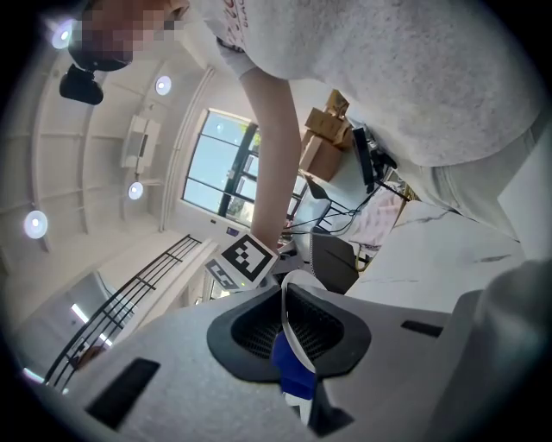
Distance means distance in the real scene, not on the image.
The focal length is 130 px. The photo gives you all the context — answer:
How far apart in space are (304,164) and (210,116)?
12.213 feet

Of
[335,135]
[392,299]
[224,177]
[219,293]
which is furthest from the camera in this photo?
[219,293]

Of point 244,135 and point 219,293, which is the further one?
point 219,293

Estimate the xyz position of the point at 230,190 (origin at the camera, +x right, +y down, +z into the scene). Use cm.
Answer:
(-181.2, -109.3, 445.4)

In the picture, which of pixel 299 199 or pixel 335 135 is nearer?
pixel 335 135

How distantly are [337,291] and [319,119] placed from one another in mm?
4208

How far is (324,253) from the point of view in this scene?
1.966 ft

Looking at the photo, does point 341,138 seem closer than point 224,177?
Yes

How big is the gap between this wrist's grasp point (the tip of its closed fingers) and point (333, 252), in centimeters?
59.9

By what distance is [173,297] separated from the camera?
2217mm

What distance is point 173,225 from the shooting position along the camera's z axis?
14.693ft

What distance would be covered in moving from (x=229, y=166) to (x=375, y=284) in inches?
190.36

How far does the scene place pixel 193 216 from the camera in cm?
441.5

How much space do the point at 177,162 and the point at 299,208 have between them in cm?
456.4

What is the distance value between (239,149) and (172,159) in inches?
90.22

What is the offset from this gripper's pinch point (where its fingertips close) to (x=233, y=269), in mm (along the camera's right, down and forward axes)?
(-65, 6, 36)

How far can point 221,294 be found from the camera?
562.6 cm

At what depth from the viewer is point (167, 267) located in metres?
2.972

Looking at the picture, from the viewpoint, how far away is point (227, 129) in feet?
12.172

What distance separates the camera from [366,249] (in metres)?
0.644

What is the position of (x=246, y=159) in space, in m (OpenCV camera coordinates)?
(-1.178, -2.077, 4.092)

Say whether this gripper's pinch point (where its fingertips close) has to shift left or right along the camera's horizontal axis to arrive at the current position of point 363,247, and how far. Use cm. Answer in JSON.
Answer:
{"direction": "right", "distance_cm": 46.4}

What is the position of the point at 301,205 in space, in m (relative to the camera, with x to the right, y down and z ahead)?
(0.695, -0.511, 4.433)

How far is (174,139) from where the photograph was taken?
3162mm

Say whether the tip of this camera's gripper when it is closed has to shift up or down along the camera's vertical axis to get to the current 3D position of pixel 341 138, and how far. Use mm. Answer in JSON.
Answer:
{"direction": "up", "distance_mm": 2150}

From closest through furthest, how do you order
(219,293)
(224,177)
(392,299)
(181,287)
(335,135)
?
(392,299)
(181,287)
(335,135)
(224,177)
(219,293)

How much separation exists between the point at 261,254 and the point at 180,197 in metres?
5.838
